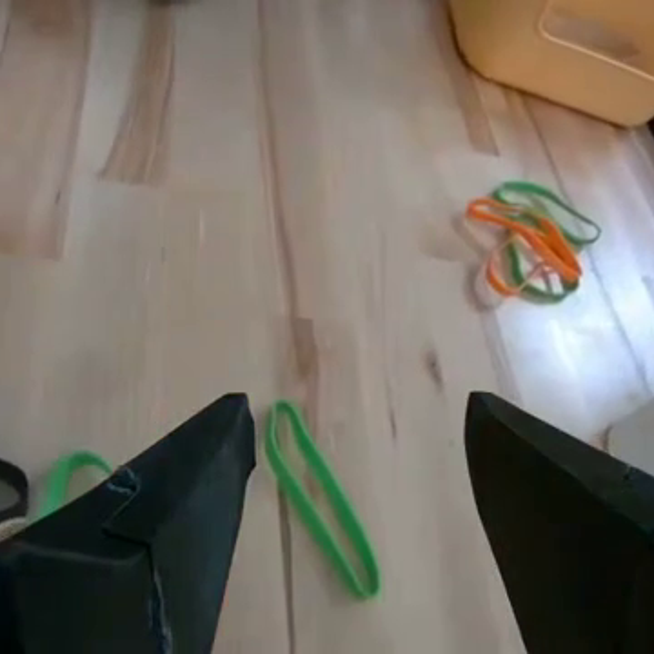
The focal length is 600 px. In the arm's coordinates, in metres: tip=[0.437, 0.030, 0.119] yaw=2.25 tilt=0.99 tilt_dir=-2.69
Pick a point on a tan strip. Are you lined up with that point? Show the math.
Tan strip: pixel (15, 191)
Going straight down, the gripper lands at: (228, 566)
Offset right in the image: about -0.107 m
Offset up in the image: about 0.143 m
Image right, in the arm's axes = (cos(yaw), sin(yaw)) = (cos(2.25), sin(2.25)) = (-0.628, 0.778)
Image up, in the arm's axes = (-sin(yaw), cos(yaw)) = (-0.778, -0.628)
Move = offset right * image right + offset up * image up = -0.107 * (-0.628, 0.778) + 0.143 * (-0.778, -0.628) = (-0.044, -0.173) m
New position = tip + move = (0.437, 0.030) + (-0.044, -0.173) = (0.393, -0.143) m
Distance to move = sqrt((-0.044)^2 + (-0.173)^2) = 0.179 m
Lined up (within 0.02 m)? 0.179 >= 0.02, so no
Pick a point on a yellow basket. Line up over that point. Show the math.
Yellow basket: pixel (516, 39)
Going straight down, the gripper lands at: (228, 566)
Offset right in the image: about 0.164 m
Offset up in the image: about 0.346 m
Image right, in the arm's axes = (cos(yaw), sin(yaw)) = (cos(2.25), sin(2.25)) = (-0.628, 0.778)
Image up, in the arm's axes = (-sin(yaw), cos(yaw)) = (-0.778, -0.628)
Move = offset right * image right + offset up * image up = 0.164 * (-0.628, 0.778) + 0.346 * (-0.778, -0.628) = (-0.372, -0.090) m
New position = tip + move = (0.437, 0.030) + (-0.372, -0.090) = (0.065, -0.060) m
Distance to move = sqrt((-0.372)^2 + (-0.090)^2) = 0.383 m
Already lined up (within 0.02 m)? 0.383 >= 0.02, so no
